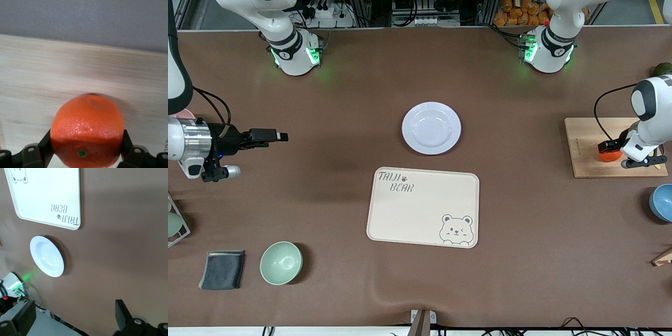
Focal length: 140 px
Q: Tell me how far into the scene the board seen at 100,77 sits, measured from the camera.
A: 158 millimetres
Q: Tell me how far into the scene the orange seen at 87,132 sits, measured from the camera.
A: 119 millimetres
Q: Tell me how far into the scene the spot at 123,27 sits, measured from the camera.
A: 151 millimetres
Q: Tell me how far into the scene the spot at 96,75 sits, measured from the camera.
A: 158 millimetres
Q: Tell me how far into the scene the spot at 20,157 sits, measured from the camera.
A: 112 millimetres
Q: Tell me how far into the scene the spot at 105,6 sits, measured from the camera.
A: 148 millimetres
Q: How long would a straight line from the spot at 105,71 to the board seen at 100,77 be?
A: 9 millimetres
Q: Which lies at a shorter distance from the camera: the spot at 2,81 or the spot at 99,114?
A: the spot at 99,114
